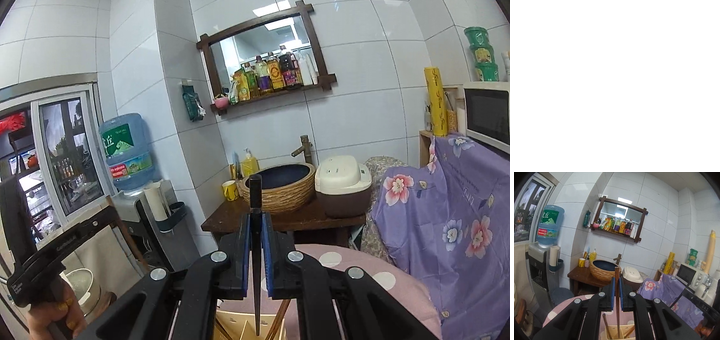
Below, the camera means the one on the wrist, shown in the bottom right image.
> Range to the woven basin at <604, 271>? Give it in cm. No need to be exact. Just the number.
77
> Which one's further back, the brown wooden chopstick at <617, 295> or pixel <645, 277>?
pixel <645, 277>
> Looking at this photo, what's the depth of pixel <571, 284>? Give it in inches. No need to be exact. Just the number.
33
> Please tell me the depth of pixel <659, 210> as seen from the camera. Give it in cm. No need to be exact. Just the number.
104
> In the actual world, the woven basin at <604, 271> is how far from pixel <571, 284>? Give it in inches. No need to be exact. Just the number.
20
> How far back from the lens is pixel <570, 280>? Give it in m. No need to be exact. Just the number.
0.82
